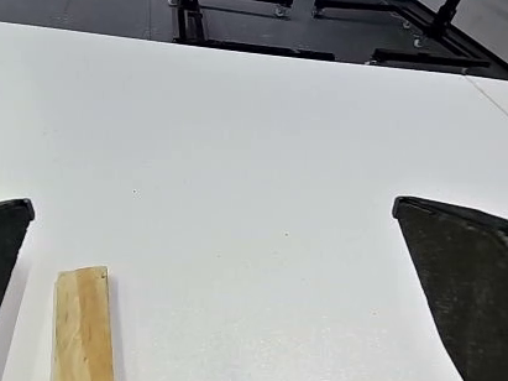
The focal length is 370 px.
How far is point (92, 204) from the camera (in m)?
0.24
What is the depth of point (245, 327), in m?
0.20
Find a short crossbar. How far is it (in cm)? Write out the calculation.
Location: (83, 369)
Edges: (52, 366), (113, 366)
Apparent size = 113 - 52 = 61 px
Actual size ~ 2.5 cm
Depth = focal length * actual size / apparent size = 370 * 2.5 / 61 = 15.2 cm
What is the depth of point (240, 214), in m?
0.26
